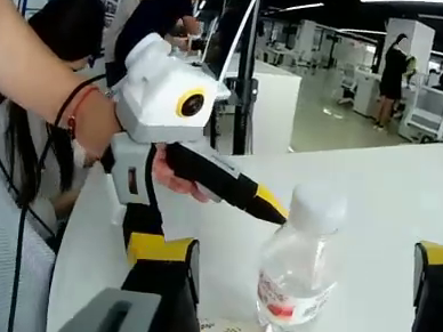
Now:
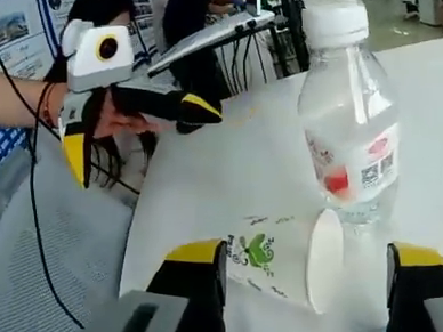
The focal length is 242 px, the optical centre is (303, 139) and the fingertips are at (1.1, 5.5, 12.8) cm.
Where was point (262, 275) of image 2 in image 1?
out of view
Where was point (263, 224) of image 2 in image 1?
[211, 330]
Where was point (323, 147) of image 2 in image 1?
[279, 292]
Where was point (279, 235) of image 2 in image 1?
out of view
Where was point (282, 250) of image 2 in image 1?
out of view
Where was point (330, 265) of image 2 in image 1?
out of view
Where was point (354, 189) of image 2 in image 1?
[295, 317]
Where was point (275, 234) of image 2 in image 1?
out of view
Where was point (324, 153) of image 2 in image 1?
[278, 295]
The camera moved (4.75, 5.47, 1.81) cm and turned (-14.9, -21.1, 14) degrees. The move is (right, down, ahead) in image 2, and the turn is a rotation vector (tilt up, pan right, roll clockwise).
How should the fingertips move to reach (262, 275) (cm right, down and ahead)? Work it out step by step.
In image 1: out of view, so can't triangulate
Depth by eye: about 13.6 cm
Right of the camera: about -2.7 cm
Down from the camera: about 8.7 cm
Offset = (right, down, depth) - fingertips = (-2.7, 8.7, 13.6) - (1.1, 5.5, 12.8) = (-3.8, 3.2, 0.8) cm
Would closing now pinch that exact spot? no
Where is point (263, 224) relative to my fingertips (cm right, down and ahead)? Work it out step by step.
In image 1: (211, 330)
Lens distortion: too large to triangulate
Depth by eye: about 15.5 cm
Right of the camera: about -2.7 cm
Down from the camera: about 5.7 cm
Offset = (right, down, depth) - fingertips = (-2.7, 5.7, 15.5) - (1.1, 5.5, 12.8) = (-3.8, 0.2, 2.7) cm
Would closing now pinch that exact spot? no
